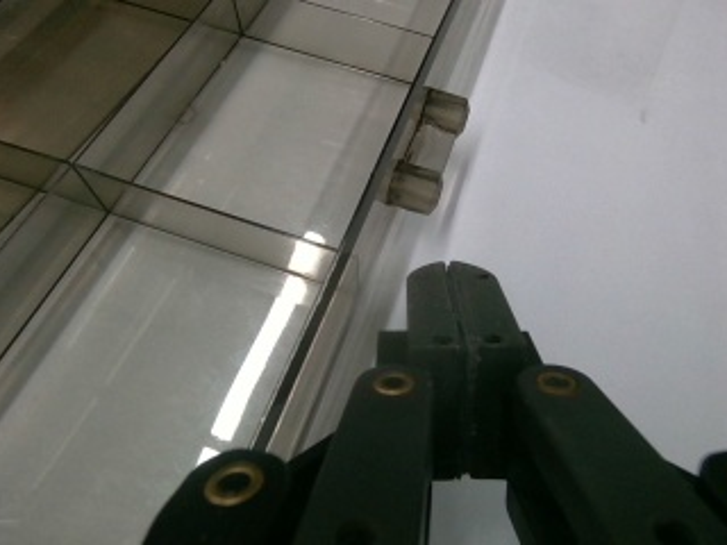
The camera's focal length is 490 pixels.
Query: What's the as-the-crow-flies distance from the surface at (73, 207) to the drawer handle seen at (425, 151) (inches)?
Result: Looks like 3.6in.
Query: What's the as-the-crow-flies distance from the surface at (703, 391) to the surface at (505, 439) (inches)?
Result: Looks like 2.7in.
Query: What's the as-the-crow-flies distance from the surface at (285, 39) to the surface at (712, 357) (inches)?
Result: Looks like 5.9in.
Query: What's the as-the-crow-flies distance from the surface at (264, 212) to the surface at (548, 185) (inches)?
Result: Looks like 3.0in.
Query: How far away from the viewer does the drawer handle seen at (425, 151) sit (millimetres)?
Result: Somewhere near 133mm.
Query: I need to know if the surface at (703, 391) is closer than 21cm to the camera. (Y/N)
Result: Y
